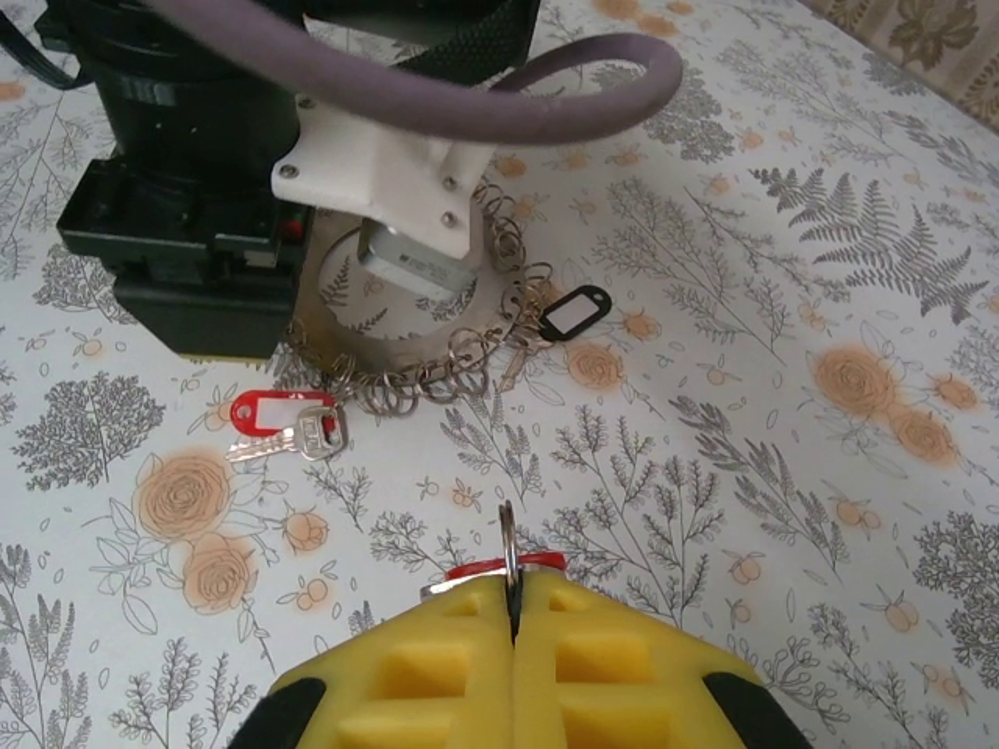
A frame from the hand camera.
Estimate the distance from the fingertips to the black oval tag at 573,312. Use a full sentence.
The gap between the jaw tips and the black oval tag at 573,312 is about 25.1 centimetres.
